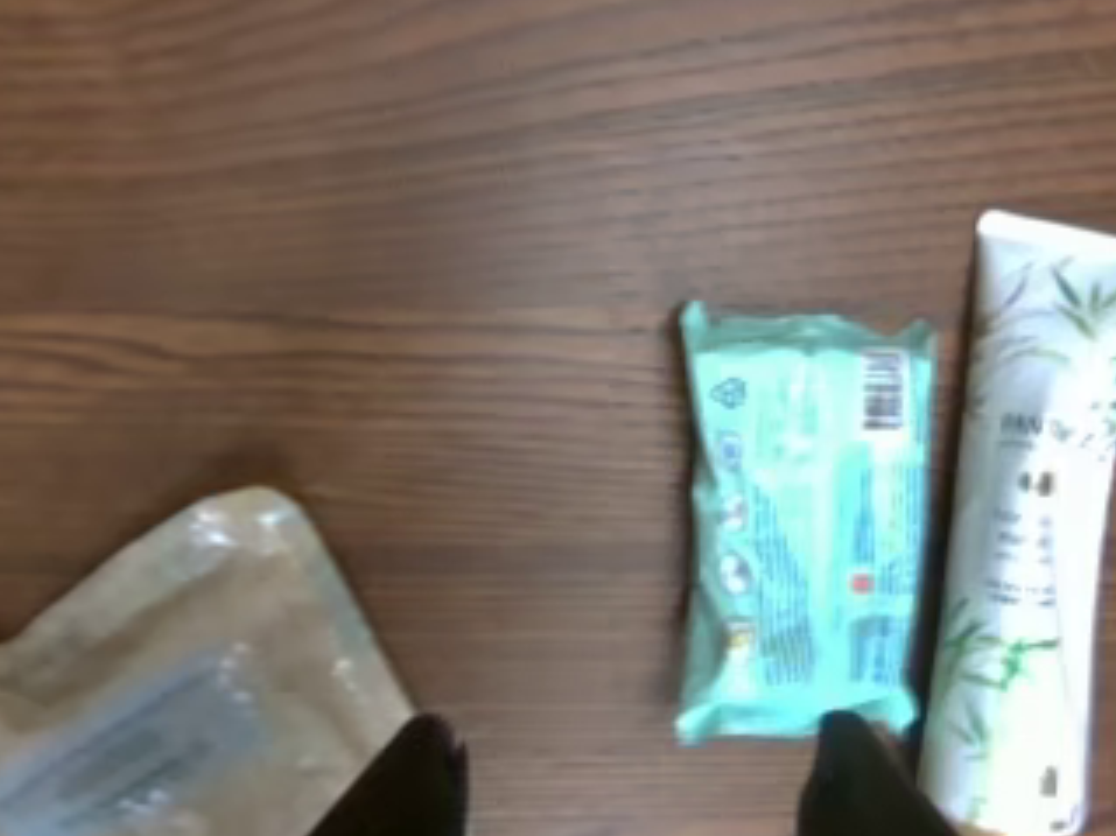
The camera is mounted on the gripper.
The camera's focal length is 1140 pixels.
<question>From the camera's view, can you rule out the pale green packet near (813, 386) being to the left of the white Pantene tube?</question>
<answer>no</answer>
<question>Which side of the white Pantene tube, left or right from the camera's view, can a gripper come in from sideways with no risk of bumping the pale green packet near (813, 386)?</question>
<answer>right</answer>
